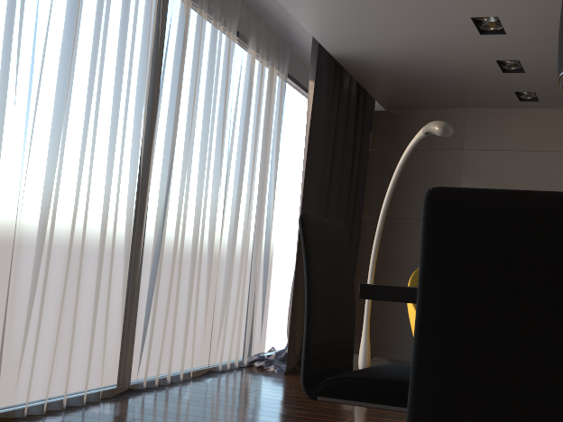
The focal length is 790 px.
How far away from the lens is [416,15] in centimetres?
512

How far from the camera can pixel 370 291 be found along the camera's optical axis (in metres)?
2.02

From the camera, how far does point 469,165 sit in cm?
750

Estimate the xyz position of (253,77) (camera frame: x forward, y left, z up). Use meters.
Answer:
(6.00, 0.20, 0.99)

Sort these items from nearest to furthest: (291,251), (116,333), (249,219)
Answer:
(116,333)
(249,219)
(291,251)

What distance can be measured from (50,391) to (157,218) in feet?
4.02

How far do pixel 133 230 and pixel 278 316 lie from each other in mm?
2823

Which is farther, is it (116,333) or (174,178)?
(174,178)

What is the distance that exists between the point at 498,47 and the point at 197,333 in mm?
2920

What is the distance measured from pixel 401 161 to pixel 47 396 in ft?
8.95

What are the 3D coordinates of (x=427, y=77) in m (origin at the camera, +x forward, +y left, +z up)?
(6.63, -1.23, 1.13)

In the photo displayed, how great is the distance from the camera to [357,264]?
317 inches

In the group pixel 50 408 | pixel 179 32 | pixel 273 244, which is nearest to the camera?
pixel 50 408

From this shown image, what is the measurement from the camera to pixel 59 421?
3.81 m

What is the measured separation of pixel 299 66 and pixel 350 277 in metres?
4.73

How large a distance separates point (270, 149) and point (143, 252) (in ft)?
6.61

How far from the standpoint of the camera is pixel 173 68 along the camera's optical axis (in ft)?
16.1

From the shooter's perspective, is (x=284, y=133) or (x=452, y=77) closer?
(x=452, y=77)

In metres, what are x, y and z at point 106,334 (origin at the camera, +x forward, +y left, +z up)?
(4.36, 0.93, -0.66)

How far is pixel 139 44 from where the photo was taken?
453 centimetres

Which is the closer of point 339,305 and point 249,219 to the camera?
point 339,305

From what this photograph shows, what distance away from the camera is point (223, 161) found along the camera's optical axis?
571 centimetres

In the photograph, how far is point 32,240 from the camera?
3.76m
